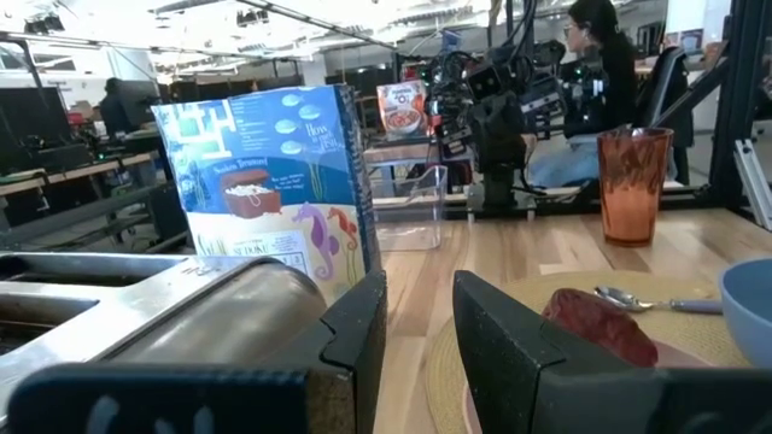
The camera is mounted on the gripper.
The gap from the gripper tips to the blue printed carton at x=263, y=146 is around 31.1 cm.
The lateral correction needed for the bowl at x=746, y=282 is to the right.
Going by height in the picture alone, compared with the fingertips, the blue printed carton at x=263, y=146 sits higher.
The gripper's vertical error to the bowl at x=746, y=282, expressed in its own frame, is 11.1 cm down.
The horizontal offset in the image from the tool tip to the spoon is 32.0 cm to the right.
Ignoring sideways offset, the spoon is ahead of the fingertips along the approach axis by 24.5 cm.
